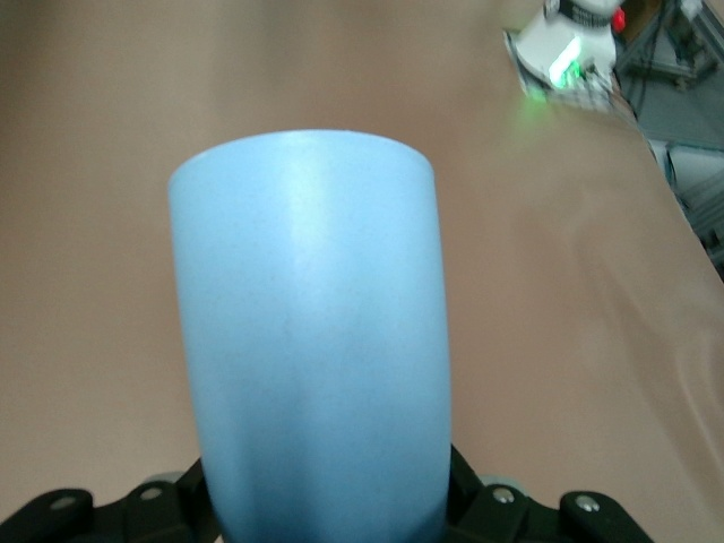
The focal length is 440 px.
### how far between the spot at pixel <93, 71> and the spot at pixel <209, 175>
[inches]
roughly 26 inches

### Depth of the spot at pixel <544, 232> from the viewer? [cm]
roughly 68 centimetres

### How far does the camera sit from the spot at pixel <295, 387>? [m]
roughly 0.09 metres

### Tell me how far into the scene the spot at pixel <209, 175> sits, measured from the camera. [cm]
roughly 9 centimetres

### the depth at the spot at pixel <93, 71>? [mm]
roughly 606 millimetres

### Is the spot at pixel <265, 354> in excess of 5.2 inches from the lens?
no

